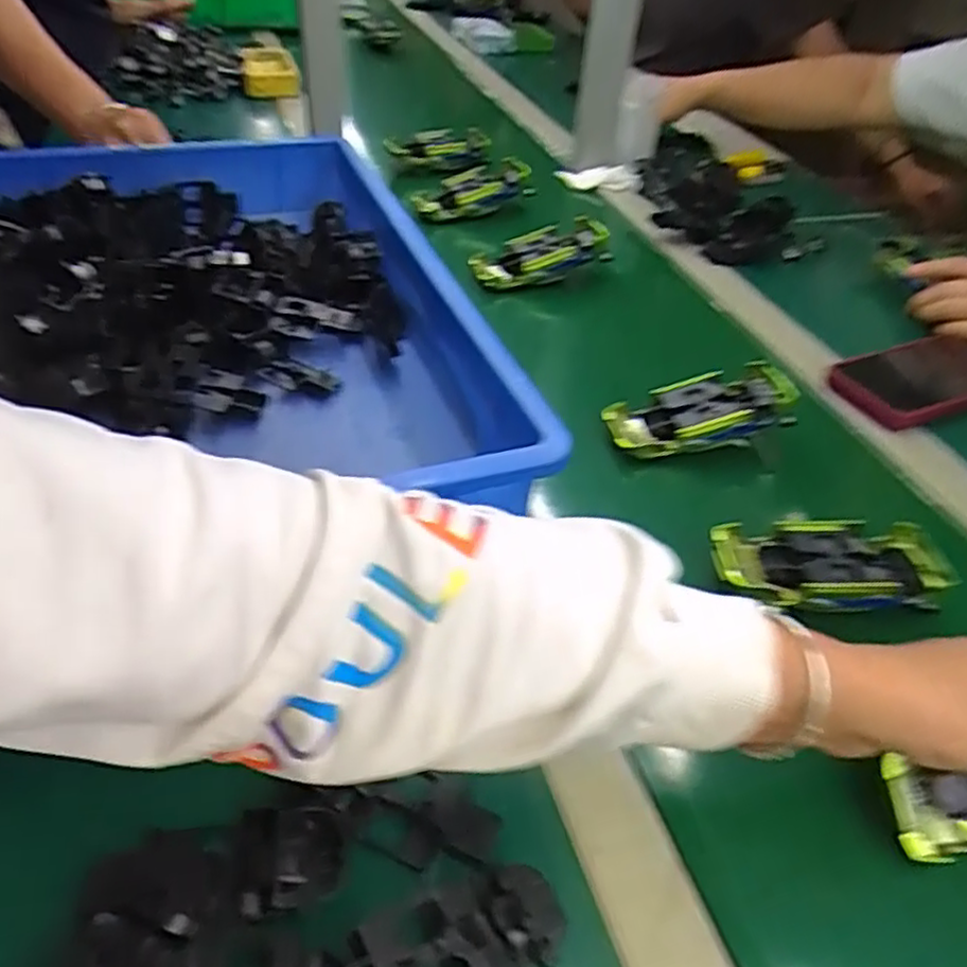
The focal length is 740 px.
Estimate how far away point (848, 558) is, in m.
0.440
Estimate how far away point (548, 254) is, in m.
0.738
